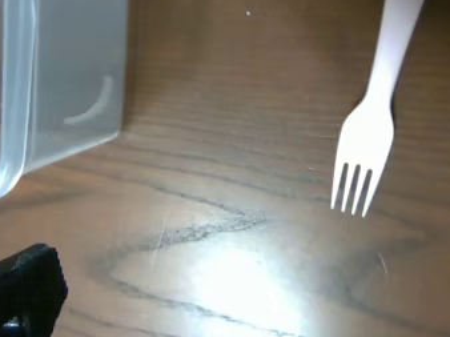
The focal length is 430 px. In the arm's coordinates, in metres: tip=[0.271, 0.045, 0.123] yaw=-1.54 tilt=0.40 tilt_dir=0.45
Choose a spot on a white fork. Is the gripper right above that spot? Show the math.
White fork: pixel (365, 141)
Going straight down, the gripper lands at: (306, 177)
Offset right in the image ≈ 0.030 m
Offset up in the image ≈ 0.019 m
Image right, in the arm's axes = (cos(yaw), sin(yaw)) = (cos(-1.54), sin(-1.54)) = (0.031, -1.000)
Image up, in the arm's axes = (-sin(yaw), cos(yaw)) = (1.000, 0.031)
Move = offset right × image right + offset up × image up = 0.030 × (0.031, -1.000) + 0.019 × (1.000, 0.031) = (0.020, -0.029) m
New position = tip + move = (0.271, 0.045) + (0.020, -0.029) = (0.291, 0.016) m
Length of the move = √(0.020² + (-0.029)²) = 0.035 m
Lined up (within 0.02 m)? 0.035 ≥ 0.02, so no
